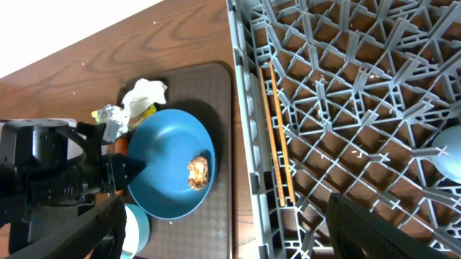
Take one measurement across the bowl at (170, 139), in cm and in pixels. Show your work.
Real size ≈ 20.6 cm
Opposite edges: (170, 109), (173, 218)
Size in pixels = sqrt((173 - 170)^2 + (218 - 109)^2) = 109 px
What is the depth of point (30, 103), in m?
0.742
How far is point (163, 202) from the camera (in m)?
0.468
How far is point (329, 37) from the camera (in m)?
0.387
